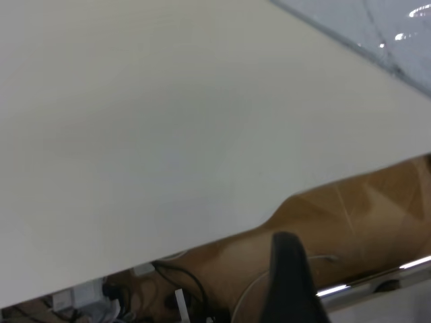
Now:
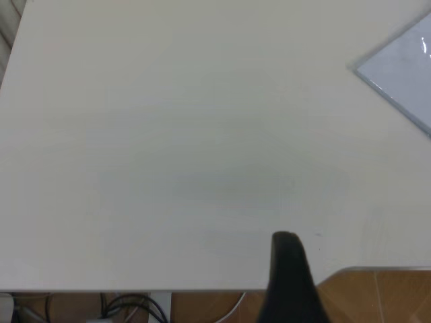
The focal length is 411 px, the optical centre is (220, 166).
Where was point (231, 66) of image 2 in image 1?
[124, 13]
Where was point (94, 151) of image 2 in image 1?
[8, 151]
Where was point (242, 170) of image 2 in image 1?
[169, 127]
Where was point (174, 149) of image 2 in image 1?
[93, 124]
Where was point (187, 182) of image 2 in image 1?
[117, 155]
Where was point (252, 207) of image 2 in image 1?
[189, 163]
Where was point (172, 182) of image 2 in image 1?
[101, 161]
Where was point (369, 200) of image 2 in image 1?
[296, 122]
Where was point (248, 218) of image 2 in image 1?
[188, 175]
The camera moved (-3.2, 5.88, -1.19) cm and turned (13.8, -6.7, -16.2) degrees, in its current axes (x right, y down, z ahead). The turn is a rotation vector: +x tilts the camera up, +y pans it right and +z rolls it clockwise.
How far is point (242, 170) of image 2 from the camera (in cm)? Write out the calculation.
Same point in image 1: (169, 127)
Lens distortion: small
Corrected for the turn = (169, 127) rotated by (-13.8, 6.7, 16.2) degrees = (216, 219)
Parallax in y = 219 - 170 = 49 px
Pixels from centre = 219 - 166 = 53 px
Depth = (focal length × move down - pixels from centre × move ahead) / parallax = (411 × 5.88 - 53 × (-1.19)) / 49 = (2416.68 - (-63.07)) / 49 = 2479.75 / 49 = 50.6 cm
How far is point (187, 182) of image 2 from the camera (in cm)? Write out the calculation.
Same point in image 1: (117, 155)
Lens distortion: small
Corrected for the turn = (117, 155) rotated by (-13.8, 6.7, 16.2) degrees = (158, 232)
Parallax in y = 232 - 182 = 50 px
Pixels from centre = 232 - 166 = 66 px
Depth = (focal length × move down - pixels from centre × move ahead) / parallax = (411 × 5.88 - 66 × (-1.19)) / 50 = (2416.68 - (-78.54)) / 50 = 2495.22 / 50 = 49.9 cm
